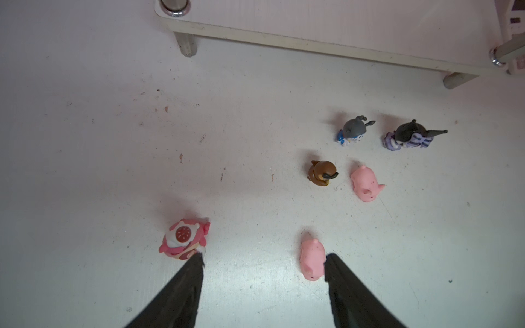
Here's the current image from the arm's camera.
Q1. If someone wants to set a spoon beside the pig on the side opposite the gripper, which side, left or right, in the camera's view should they use?
A. left
B. right
A1. B

Q2. Working left-to-right across the frame, which of the pink bear and the pig gets handled last, the pig or the pink bear?
A. the pink bear
B. the pig
A2. B

Q3. Suppose someone pokes the pink bear so it slides left in the picture; does it go away from the centre or toward the centre of the frame?
A. away from the centre
B. toward the centre
A3. A

